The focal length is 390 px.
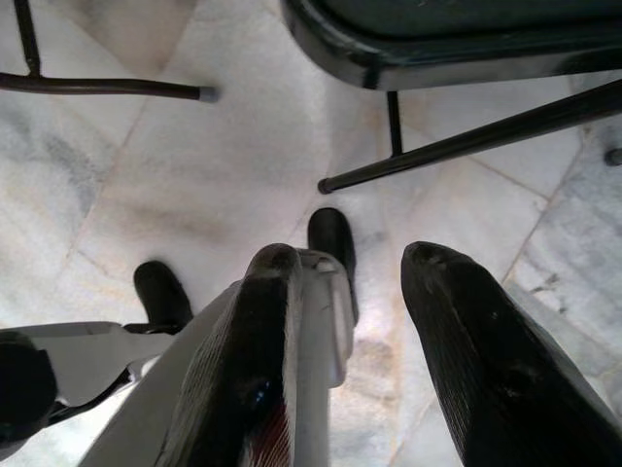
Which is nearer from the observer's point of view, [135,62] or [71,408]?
[71,408]

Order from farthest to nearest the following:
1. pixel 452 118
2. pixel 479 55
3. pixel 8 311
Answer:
pixel 8 311 > pixel 452 118 > pixel 479 55

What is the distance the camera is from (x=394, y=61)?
7.33 inches

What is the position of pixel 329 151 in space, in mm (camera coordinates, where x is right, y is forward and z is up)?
(28, 635, 128)

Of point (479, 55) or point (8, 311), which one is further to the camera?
point (8, 311)

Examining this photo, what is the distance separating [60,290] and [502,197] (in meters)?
0.764

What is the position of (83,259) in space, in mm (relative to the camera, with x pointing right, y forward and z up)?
(-401, 683, -50)

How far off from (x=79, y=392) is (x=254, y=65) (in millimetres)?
517

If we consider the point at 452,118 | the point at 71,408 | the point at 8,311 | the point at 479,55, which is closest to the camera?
the point at 479,55

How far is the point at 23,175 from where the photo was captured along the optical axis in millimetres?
688

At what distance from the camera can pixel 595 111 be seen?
262 mm

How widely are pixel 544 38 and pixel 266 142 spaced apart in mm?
501

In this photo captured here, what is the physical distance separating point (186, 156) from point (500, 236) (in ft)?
1.732

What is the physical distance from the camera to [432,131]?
62.1 cm

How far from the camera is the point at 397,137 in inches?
18.14

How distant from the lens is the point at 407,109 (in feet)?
2.039

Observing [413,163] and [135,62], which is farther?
[135,62]

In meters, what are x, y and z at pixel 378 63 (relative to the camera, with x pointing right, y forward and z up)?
(0.032, 0.189, 0.080)

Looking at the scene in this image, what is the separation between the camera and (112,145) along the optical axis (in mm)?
669

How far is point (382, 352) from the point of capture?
0.644 meters

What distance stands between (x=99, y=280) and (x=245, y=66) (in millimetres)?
442

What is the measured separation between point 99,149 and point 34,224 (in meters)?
0.180

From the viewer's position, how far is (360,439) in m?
0.656
